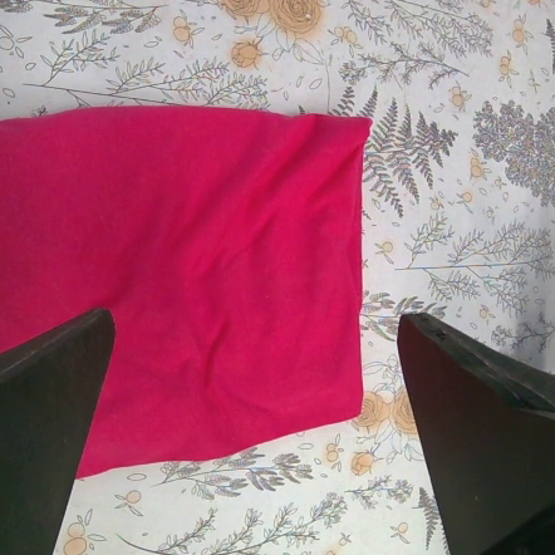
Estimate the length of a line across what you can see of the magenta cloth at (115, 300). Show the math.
True size ≈ 21.0 cm
Edge pixels: (115, 108), (115, 466)
Apparent size = 466 - 108 = 358 px
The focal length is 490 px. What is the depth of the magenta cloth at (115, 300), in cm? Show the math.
Depth = focal length × true size / apparent size = 490 × 21.0 / 358 = 28.7 cm
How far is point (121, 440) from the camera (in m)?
0.28
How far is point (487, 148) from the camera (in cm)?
40.6
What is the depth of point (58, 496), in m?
0.11
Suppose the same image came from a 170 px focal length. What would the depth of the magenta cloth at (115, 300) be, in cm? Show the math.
Depth = focal length × true size / apparent size = 170 × 21.0 / 358 = 10.0 cm
